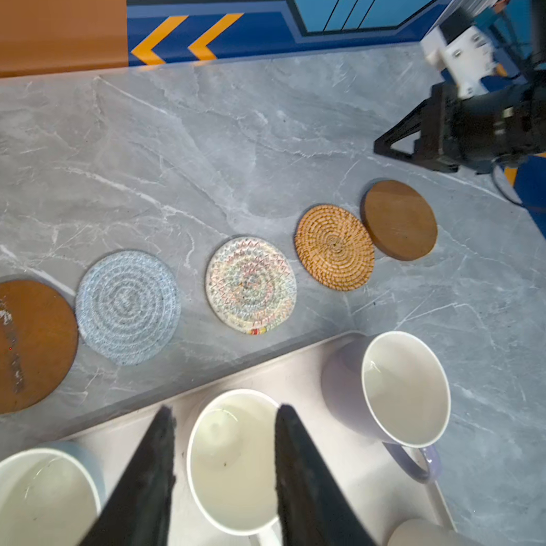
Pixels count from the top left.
Straight-line range from the fingertips to the cream-white handled mug at 387,396: 348 millimetres.
Only counting the approach direction, the wooden disc at 10,350 is forward of the fingertip plane by 178 millimetres.
